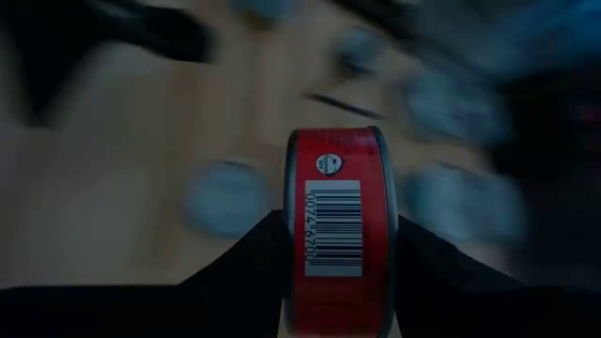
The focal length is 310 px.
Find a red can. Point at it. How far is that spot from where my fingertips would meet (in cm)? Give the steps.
Where the fingertips would meet: at (332, 222), depth ≈ 10.9 cm
Red can: at (340, 230), depth ≈ 8.5 cm
Forward = object depth - fingertip depth = 8.5 - 10.9 = -2.4 cm
Right of the fingertips ≈ 0.0 cm
Down from the fingertips ≈ -0.2 cm
Distance = sqrt(forward^2 + right^2 + down^2) = sqrt((-2.4)^2 + 0.0^2 + (-0.2)^2) = 2.4 cm
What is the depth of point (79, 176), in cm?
29.3
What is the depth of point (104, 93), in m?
0.322
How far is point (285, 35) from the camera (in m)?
0.477
